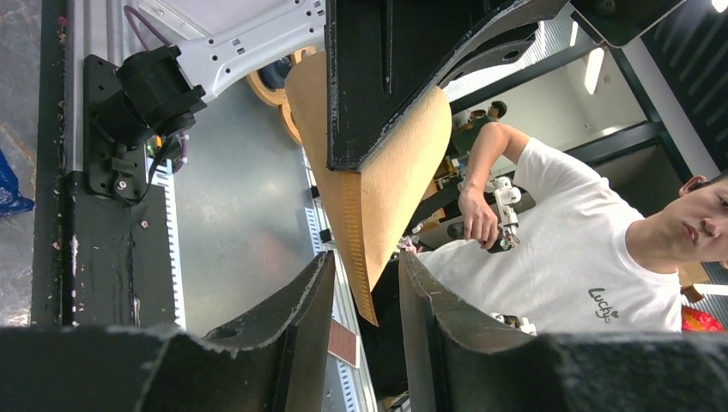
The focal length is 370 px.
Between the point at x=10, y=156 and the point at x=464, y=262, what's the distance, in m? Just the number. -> 0.921
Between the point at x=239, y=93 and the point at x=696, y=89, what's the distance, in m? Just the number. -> 3.879
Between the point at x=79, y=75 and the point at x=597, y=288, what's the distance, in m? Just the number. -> 1.075
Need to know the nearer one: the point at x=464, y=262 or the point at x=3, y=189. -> point at x=3, y=189
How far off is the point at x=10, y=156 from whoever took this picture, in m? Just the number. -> 0.368
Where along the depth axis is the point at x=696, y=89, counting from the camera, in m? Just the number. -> 3.086
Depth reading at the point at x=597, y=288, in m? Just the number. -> 0.889
